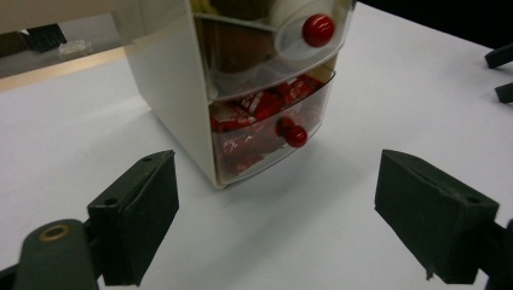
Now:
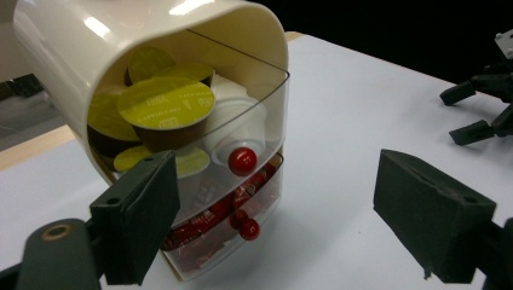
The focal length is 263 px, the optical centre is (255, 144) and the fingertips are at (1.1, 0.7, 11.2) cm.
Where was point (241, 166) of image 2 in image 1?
[315, 34]
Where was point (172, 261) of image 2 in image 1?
[217, 152]
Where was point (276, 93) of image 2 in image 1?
out of view
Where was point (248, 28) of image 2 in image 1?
out of view
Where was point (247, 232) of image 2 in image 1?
[294, 138]
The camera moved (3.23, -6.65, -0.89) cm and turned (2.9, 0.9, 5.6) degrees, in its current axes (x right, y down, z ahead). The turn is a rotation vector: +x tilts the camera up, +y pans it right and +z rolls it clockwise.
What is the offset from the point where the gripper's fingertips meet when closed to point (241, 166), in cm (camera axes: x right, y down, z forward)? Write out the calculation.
Match in image 1: (315, 34)
Lens distortion: small
Without the rotation = (315, 34) rotated by (-2.9, -0.9, -5.6) degrees = (299, 45)
Shift in y = 45 - 166 = -121 px
Pixels from centre = 45 - 144 = -99 px
Depth = (focal length × move down - pixels from centre × move ahead) / shift = (263 × (-6.65) - (-99) × (-0.89)) / (-121) = (-1748.95 - 88.11) / (-121) = -1837.06 / (-121) = 15.2 cm
Right of the camera = (x - centre x) × depth / focal length = (241 - 255) × 15.2 / 263 = -0.8 cm
Down from the camera = (y - centre y) × depth / focal length = (166 - 144) × 15.2 / 263 = 1.3 cm
From the fingertips = (right, down, depth) - fingertips = (-0.8, 1.3, 15.2) - (1.1, 0.7, 11.2) = (-1.9, 0.6, 4.0) cm
If I closed now, would that point be between the fingertips? no
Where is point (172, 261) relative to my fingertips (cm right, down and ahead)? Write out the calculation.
Match in image 1: (217, 152)
Lens distortion: small
Without the rotation = (217, 152) rotated by (-2.9, -0.9, -5.6) degrees = (214, 169)
Shift in y = 169 - 261 = -92 px
Pixels from centre = 169 - 144 = 25 px
Depth = (focal length × move down - pixels from centre × move ahead) / shift = (263 × (-6.65) - 25 × (-0.89)) / (-92) = (-1748.95 - (-22.25)) / (-92) = -1726.7 / (-92) = 18.8 cm
Right of the camera ≈ -6.0 cm
Down from the camera ≈ 8.5 cm
From the fingertips = (right, down, depth) - fingertips = (-6.0, 8.5, 18.8) - (1.1, 0.7, 11.2) = (-7.1, 7.8, 7.6) cm
If I closed now, would that point be between the fingertips? no
